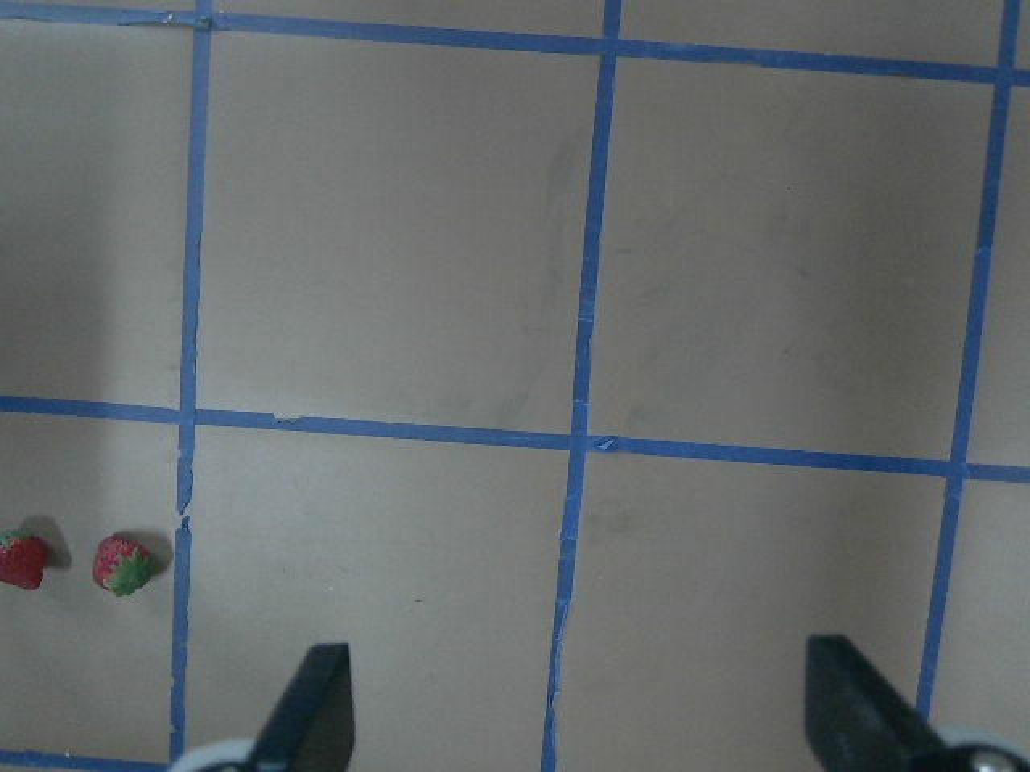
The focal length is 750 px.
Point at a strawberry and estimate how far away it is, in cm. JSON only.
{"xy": [123, 563], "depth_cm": 45.2}
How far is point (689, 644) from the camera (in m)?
0.478
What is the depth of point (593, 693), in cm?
48.2
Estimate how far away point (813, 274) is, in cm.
45.2
